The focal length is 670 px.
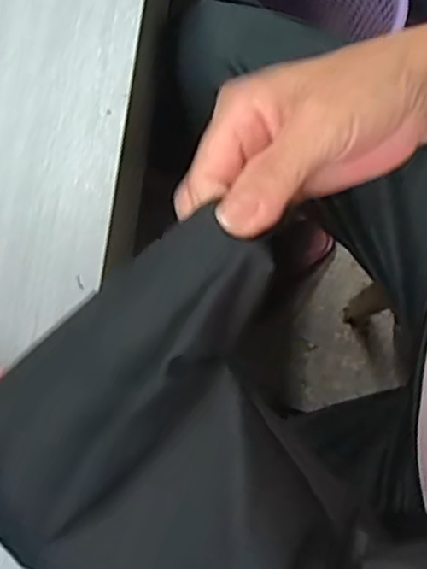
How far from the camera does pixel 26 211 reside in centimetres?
40.9

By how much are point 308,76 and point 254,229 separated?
7.2 centimetres

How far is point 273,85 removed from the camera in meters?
0.282

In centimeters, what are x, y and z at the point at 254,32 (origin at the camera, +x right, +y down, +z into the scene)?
(3.1, -19.2, 49.1)

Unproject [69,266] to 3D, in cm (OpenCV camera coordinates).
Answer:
(-8.7, -1.2, 40.5)

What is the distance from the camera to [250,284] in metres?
0.271

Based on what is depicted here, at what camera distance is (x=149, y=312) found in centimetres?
27.9

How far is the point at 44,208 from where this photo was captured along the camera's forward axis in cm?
41.0

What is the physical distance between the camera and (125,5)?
0.425 metres

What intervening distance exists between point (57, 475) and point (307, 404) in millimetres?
859

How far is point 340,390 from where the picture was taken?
3.626 feet

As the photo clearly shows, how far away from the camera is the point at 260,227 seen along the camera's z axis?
27.2 centimetres

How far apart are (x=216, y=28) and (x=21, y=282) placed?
0.242 meters

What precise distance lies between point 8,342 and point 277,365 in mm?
763

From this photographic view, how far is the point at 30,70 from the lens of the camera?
0.423 m

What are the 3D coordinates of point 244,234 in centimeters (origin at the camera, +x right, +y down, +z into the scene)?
(1.2, -2.1, 26.9)

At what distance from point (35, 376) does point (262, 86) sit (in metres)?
0.157
